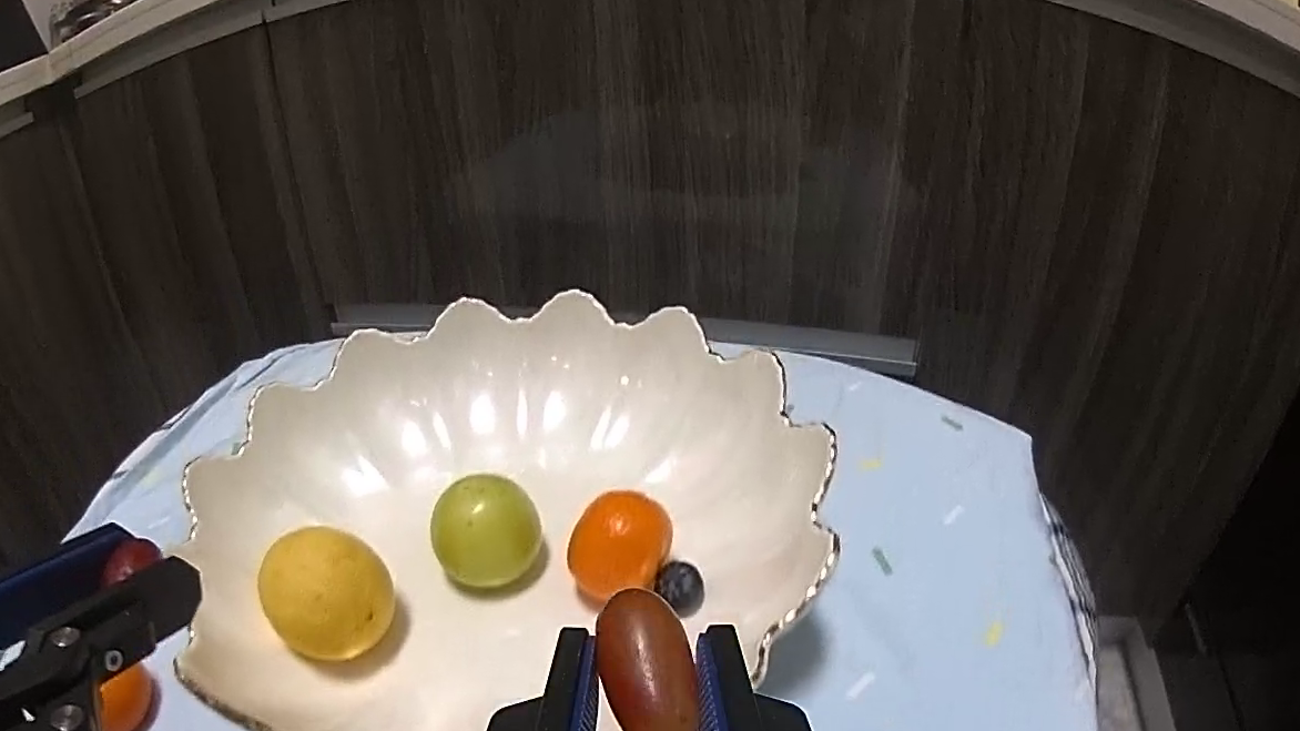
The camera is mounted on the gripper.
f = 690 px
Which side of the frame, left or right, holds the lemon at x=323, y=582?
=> left
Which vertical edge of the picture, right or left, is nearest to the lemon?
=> left
